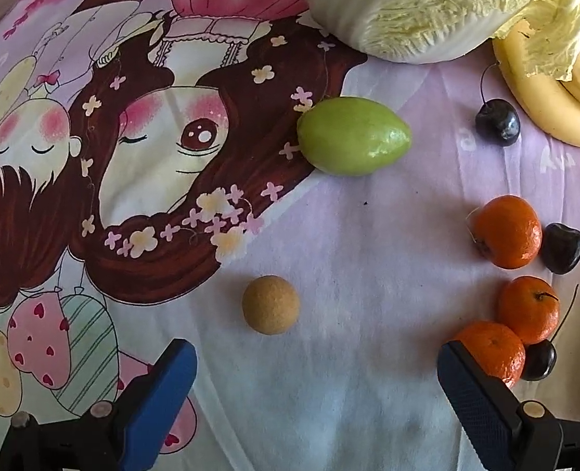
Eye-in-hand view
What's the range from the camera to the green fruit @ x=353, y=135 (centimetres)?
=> Approximately 11.1 cm.
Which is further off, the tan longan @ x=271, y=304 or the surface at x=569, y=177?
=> Looks like the surface at x=569, y=177.
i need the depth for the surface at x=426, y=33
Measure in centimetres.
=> It's roughly 10.1 cm from the lens.
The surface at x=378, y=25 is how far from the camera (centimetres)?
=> 10.7 cm, roughly.
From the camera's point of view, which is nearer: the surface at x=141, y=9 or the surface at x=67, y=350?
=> The surface at x=67, y=350 is closest.
